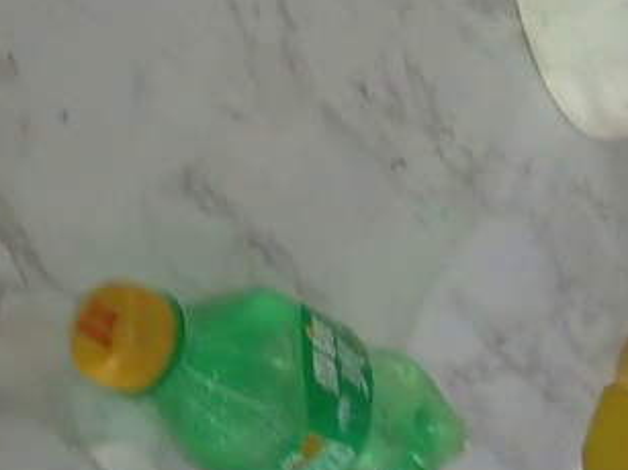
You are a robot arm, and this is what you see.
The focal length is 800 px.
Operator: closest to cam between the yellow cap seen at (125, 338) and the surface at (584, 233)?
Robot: That would be the yellow cap seen at (125, 338).
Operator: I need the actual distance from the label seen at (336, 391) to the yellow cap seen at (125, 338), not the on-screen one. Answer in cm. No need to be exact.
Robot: Best guess: 7 cm.
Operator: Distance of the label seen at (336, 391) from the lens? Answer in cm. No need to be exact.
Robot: It's roughly 26 cm from the lens.
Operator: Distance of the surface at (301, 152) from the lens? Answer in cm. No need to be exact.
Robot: Maybe 35 cm.
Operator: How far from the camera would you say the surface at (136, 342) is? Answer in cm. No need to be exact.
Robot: That's 22 cm.
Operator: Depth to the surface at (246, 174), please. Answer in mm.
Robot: Somewhere near 324 mm.
